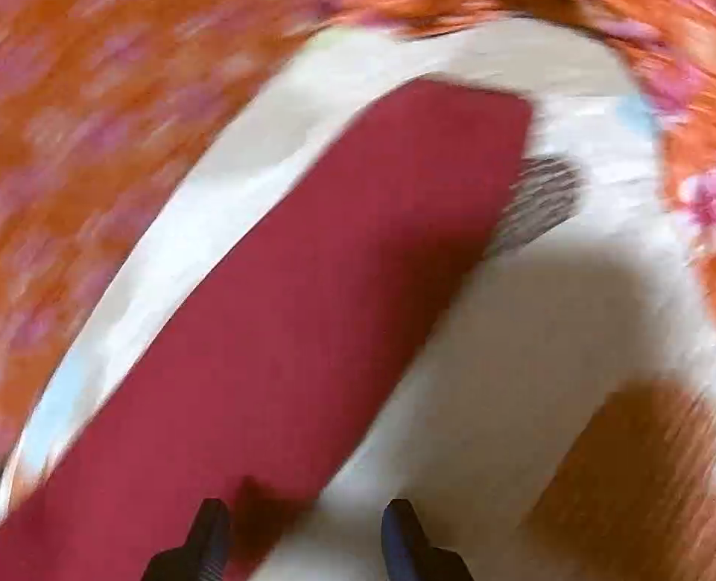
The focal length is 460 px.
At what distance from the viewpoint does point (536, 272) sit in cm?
15.6

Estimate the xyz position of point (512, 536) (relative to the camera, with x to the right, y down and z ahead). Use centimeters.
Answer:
(4.6, 6.7, 11.2)

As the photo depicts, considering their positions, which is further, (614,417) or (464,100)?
(464,100)

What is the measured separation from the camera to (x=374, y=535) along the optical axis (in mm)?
126

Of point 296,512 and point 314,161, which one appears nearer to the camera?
point 296,512

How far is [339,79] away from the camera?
0.28 meters

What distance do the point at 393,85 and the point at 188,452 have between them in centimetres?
22.4

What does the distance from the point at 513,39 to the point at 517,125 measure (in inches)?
3.45

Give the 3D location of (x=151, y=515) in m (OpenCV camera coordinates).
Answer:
(-0.077, 0.082, 0.143)

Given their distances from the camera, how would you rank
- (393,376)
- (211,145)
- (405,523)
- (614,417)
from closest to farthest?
(405,523), (614,417), (393,376), (211,145)

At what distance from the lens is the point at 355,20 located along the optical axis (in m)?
0.29

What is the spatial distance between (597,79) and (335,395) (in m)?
0.20

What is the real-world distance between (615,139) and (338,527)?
19.1 centimetres

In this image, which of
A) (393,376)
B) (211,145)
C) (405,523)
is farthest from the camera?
(211,145)

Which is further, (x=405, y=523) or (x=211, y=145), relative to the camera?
(x=211, y=145)

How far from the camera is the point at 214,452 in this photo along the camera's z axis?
15.3 centimetres

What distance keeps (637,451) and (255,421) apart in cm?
12.9

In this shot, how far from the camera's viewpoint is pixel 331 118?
25.5 cm

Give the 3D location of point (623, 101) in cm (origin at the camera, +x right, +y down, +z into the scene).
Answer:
(12.7, -9.7, 18.1)

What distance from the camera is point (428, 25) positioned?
10.60 inches

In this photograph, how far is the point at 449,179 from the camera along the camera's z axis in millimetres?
194

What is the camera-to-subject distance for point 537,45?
0.23m
